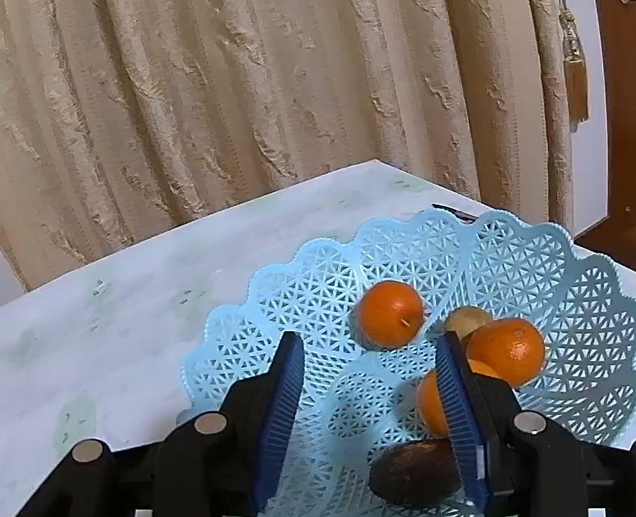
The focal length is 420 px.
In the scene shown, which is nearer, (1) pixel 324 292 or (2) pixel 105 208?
(1) pixel 324 292

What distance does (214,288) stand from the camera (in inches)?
14.62

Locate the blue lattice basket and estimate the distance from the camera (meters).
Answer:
(589,310), 0.170 meters

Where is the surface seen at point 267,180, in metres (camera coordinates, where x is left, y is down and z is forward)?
(0.085, -0.129, 0.691)

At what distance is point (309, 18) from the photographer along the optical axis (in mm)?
677

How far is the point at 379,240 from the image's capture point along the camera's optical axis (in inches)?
10.68

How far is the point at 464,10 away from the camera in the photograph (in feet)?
2.281

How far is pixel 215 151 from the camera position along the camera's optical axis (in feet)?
2.388

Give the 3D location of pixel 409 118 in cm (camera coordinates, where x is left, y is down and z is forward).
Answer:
(-17.1, -26.8, 76.1)

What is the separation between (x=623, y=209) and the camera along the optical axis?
129.1 cm

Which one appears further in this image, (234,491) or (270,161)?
(270,161)

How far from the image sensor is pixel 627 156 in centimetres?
120.0

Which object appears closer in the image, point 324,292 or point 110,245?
point 324,292

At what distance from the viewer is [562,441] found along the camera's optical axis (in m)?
0.065

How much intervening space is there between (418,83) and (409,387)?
68.4cm

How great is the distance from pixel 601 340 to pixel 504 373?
48mm

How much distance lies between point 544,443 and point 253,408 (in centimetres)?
6.1

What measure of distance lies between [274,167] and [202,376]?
1.692ft
